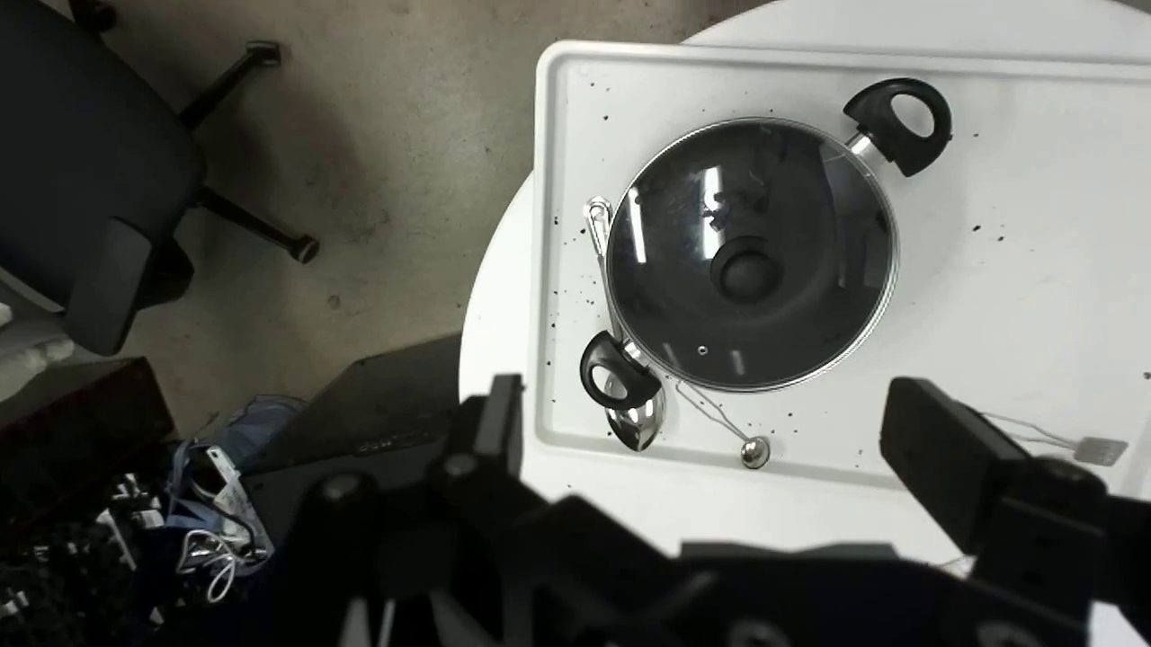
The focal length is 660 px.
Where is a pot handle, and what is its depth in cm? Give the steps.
Location: (909, 149)
Edges: (871, 85), (941, 152)
Size in the image = √((941 - 871)² + (152 - 85)²) = 97 px
Real size ≈ 7.6 cm
Depth = focal length × real size / size in the image = 660 × 7.6 / 97 = 51.7 cm
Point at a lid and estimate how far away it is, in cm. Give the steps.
Location: (749, 259)
Edges: (606, 255), (893, 255)
Size in the image = 893 - 606 = 287 px
Real size ≈ 25.3 cm
Depth = focal length × real size / size in the image = 660 × 25.3 / 287 = 58.2 cm
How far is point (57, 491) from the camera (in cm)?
155.7
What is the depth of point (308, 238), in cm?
165.6
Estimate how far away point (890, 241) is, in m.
0.556
